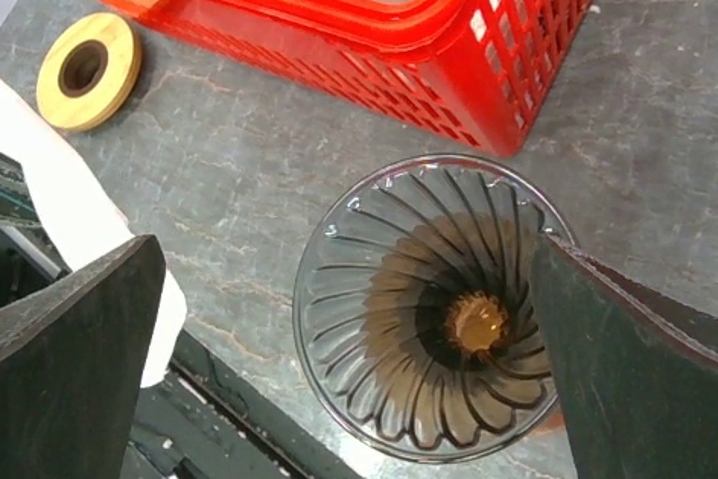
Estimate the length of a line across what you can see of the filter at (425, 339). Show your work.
Actual size ≈ 10.8 cm
Endpoints: (413, 459), (444, 155)
Size in the image = sqrt((444 - 413)^2 + (459 - 155)^2) = 306 px
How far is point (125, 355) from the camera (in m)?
0.124
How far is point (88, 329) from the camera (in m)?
0.108
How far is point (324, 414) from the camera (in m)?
0.443
